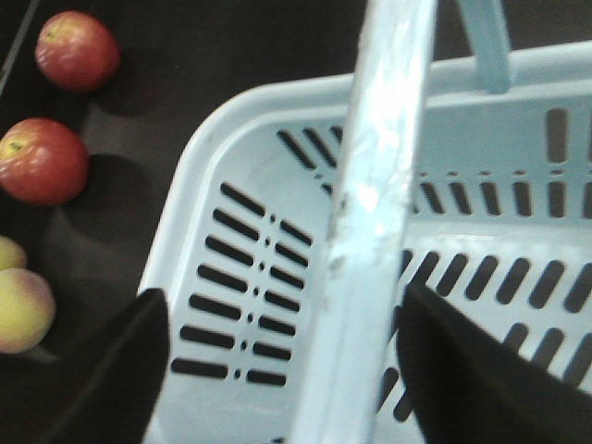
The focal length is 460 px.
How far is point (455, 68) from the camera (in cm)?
18.3
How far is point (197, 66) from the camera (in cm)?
50.7
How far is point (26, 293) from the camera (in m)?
0.431
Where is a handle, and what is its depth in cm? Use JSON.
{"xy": [369, 186], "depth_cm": 9.7}
